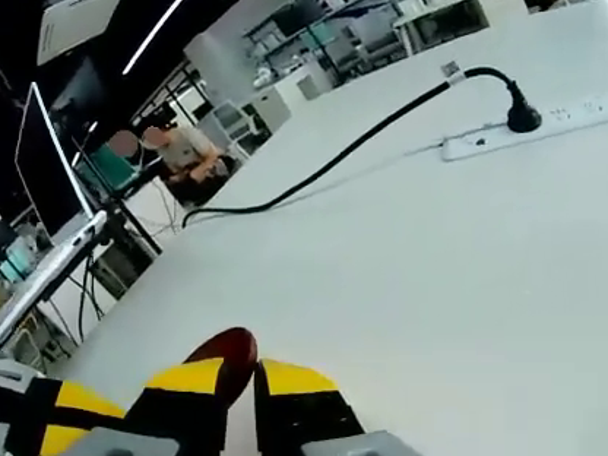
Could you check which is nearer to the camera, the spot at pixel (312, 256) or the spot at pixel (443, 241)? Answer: spot at pixel (443, 241)
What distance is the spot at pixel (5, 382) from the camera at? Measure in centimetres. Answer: 9
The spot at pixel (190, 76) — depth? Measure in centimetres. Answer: 507
